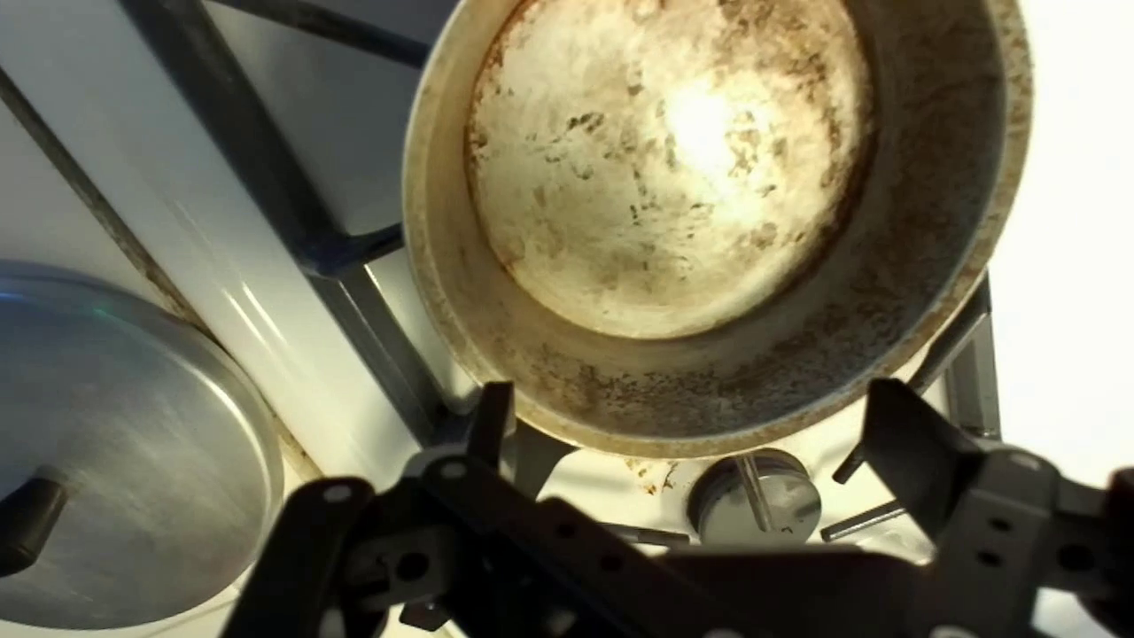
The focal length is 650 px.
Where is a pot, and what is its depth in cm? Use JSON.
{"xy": [665, 265], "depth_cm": 23.6}
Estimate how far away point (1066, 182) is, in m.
0.28
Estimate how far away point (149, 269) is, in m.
0.24
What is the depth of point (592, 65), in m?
0.20
